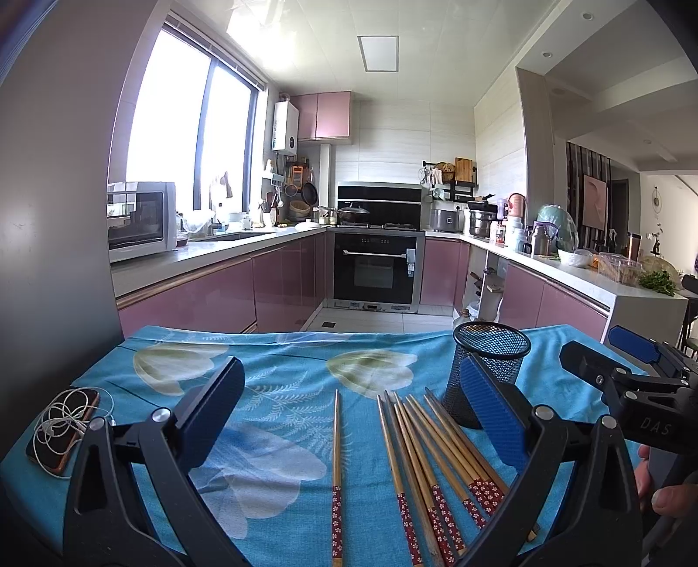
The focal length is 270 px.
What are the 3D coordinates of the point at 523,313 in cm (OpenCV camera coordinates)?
(80.1, 14.9, 106.4)

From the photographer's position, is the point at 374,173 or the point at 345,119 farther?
the point at 374,173

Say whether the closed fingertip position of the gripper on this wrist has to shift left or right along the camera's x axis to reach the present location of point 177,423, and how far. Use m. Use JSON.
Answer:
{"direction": "left", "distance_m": 0.054}

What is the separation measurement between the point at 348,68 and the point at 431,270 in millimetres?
2043

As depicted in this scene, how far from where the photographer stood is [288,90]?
227.8cm

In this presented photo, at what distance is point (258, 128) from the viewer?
2.109 m

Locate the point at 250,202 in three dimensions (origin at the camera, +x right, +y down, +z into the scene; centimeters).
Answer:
(-94.1, -73.8, 229.1)

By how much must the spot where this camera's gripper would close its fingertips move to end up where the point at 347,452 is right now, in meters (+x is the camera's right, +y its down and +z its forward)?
(-0.004, 0.129, 0.089)

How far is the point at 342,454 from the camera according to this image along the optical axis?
21.6cm

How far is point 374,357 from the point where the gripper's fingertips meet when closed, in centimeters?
27.8

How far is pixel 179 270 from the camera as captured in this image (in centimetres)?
67.9

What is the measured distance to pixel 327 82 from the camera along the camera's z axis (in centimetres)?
214.6

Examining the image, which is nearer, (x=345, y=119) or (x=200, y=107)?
(x=200, y=107)

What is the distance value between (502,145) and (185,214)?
8.079ft

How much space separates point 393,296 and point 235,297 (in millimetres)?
1754

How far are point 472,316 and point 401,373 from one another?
1677mm

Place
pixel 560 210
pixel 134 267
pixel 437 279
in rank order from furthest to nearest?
pixel 437 279 > pixel 560 210 > pixel 134 267

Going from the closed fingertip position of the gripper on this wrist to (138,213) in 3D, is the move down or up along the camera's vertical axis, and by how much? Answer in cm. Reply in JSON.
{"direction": "up", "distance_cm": 25.0}

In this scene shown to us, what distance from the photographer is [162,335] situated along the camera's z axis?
396mm

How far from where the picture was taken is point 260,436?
0.228 metres

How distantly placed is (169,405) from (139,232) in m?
0.693

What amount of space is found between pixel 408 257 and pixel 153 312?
213.1 cm

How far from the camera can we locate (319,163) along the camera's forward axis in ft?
9.148

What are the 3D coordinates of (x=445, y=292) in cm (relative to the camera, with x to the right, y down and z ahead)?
(88.8, 9.7, 245.5)

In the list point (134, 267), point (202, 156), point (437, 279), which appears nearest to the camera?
point (134, 267)

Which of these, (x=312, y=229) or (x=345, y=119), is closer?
(x=312, y=229)

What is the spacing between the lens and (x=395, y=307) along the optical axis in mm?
2555
